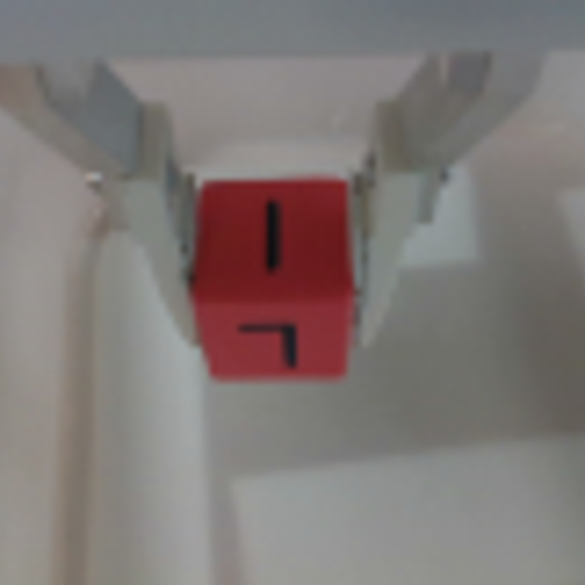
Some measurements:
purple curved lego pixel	Not in view
